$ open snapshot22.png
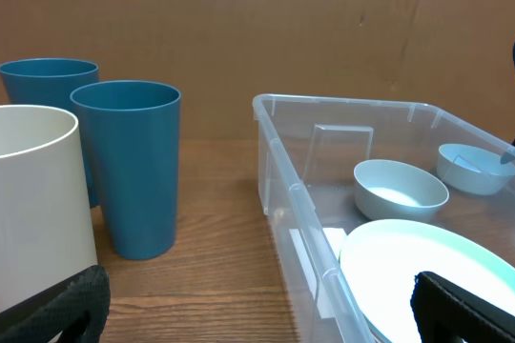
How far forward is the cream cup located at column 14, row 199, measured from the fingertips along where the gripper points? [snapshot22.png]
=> 7.3 cm
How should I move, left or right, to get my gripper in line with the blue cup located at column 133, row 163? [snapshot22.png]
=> left
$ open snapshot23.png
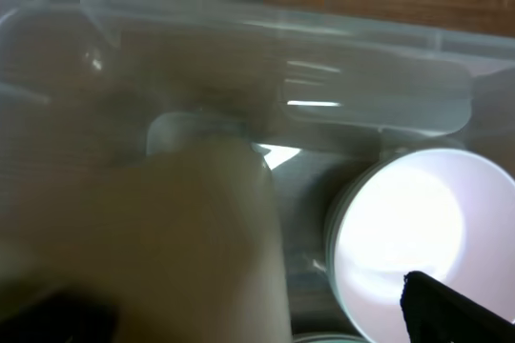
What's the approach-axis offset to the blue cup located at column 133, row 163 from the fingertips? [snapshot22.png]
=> 16.7 cm
